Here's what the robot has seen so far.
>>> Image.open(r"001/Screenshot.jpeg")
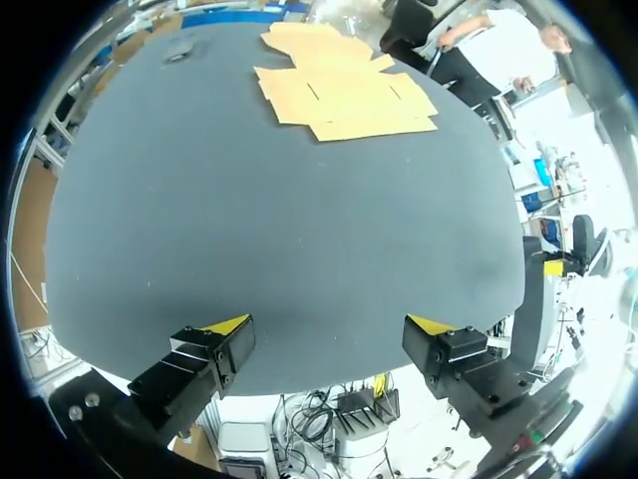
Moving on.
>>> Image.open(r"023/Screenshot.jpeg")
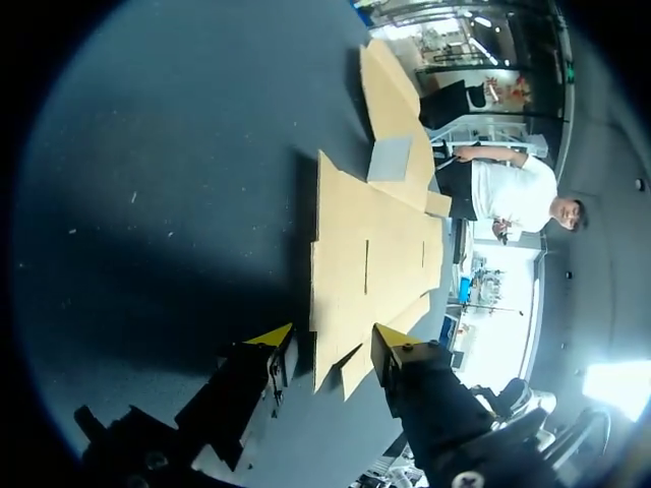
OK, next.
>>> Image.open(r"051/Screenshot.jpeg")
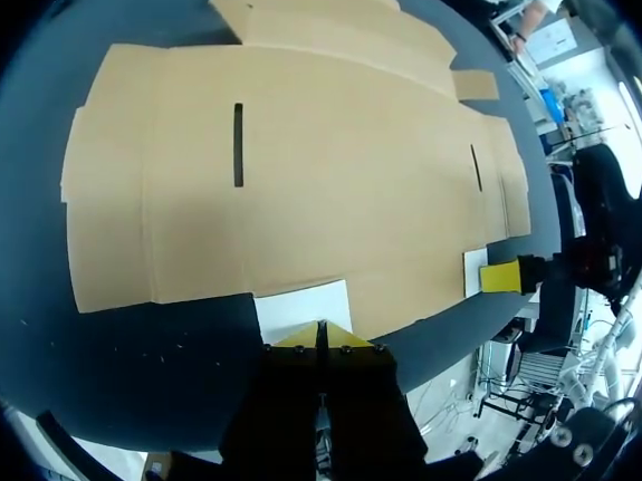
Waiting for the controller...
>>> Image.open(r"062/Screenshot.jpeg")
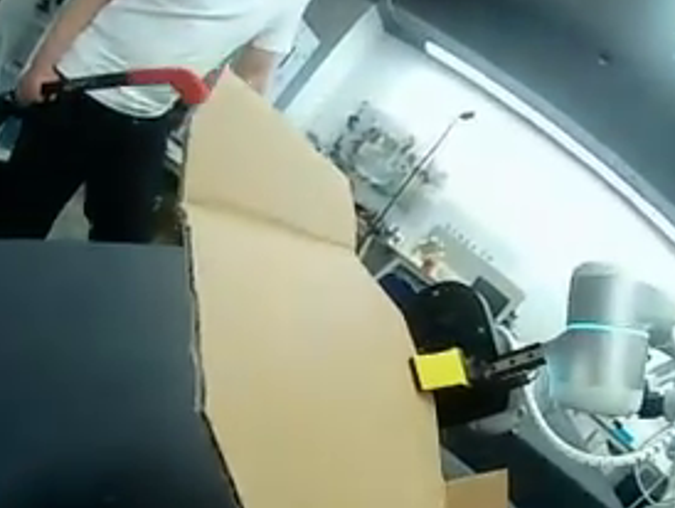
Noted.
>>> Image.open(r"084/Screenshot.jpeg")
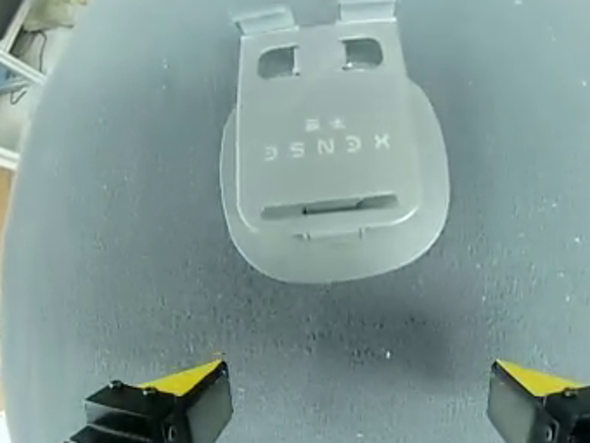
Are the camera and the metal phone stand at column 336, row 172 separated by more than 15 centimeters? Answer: no
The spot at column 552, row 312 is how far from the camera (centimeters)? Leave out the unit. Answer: 11.1
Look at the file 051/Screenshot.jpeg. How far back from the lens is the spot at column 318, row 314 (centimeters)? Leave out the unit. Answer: 10.8
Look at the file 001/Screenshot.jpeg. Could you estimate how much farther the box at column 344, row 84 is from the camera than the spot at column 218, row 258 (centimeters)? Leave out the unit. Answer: 9.7
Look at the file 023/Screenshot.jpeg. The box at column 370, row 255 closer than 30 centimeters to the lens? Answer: yes
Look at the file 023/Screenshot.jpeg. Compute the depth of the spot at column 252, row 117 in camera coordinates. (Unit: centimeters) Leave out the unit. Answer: 8.3
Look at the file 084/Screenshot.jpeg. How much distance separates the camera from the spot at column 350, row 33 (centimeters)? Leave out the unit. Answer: 12.1
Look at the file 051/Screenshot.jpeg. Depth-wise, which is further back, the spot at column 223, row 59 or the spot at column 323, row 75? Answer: spot at column 323, row 75
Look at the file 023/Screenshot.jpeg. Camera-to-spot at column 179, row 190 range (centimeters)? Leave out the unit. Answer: 6.2
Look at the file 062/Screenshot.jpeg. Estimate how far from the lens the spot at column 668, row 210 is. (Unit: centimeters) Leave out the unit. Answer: 382.3
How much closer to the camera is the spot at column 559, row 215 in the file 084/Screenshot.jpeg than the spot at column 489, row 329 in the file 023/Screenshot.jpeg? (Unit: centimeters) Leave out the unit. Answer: 325.5
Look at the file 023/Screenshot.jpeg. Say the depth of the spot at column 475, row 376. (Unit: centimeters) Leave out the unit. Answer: 312.9
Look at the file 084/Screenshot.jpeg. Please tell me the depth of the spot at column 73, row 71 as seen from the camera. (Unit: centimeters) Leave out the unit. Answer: 17.0
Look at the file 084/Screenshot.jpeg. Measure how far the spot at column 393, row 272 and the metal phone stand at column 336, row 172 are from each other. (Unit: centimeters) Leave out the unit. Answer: 4.2
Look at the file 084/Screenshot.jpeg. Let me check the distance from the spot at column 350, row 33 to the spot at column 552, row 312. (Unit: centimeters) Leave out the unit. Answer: 13.2
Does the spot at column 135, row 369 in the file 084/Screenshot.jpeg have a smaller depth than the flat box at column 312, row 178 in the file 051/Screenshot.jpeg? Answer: no
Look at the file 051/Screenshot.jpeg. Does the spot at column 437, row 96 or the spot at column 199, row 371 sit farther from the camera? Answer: spot at column 437, row 96
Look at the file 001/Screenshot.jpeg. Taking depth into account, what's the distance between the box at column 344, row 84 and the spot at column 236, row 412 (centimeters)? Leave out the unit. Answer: 120.0
